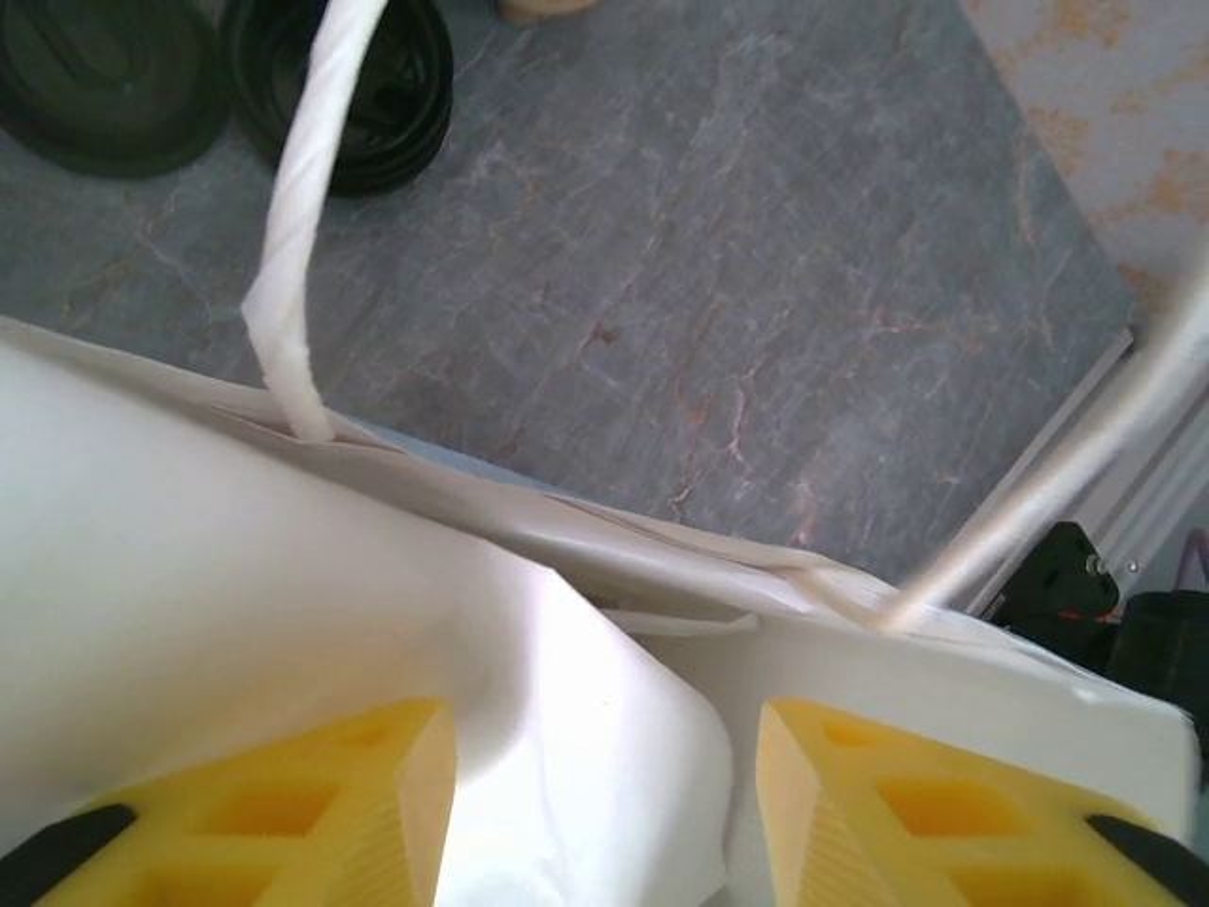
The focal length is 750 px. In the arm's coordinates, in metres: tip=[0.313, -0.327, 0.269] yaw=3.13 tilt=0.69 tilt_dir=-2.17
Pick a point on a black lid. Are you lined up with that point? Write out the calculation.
Black lid: at (110, 84)
Spot straight below the gripper: (368, 593)
Offset right in the picture: about -0.104 m
Offset up in the picture: about 0.201 m
Picture right, in the arm's axes = (cos(yaw), sin(yaw)) = (cos(3.13), sin(3.13)) = (-1.000, 0.012)
Picture up, in the arm's axes = (-sin(yaw), cos(yaw)) = (-0.012, -1.000)
Move = offset right * picture right + offset up * picture up = -0.104 * (-1.000, 0.012) + 0.201 * (-0.012, -1.000) = (0.102, -0.202) m
Target = tip + move = (0.313, -0.327) + (0.102, -0.202) = (0.415, -0.529) m
Distance to move = sqrt(0.102^2 + (-0.202)^2) = 0.226 m
Lined up (within 0.02 m)? 0.226 >= 0.02, so no
